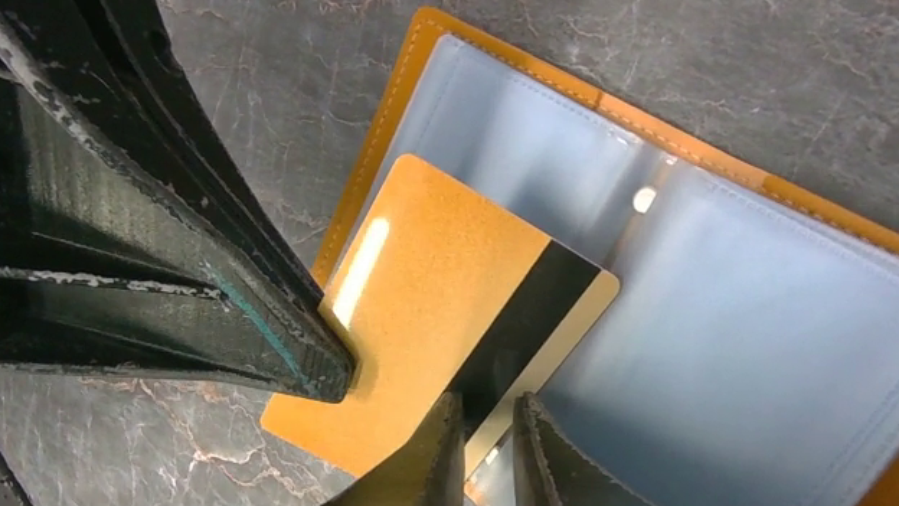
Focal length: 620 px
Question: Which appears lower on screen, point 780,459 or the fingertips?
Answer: Point 780,459.

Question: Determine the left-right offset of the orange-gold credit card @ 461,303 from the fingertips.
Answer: 0.6 cm to the left.

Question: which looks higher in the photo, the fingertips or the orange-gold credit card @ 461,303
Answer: The orange-gold credit card @ 461,303.

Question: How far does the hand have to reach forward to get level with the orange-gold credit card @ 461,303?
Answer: 1.5 cm.

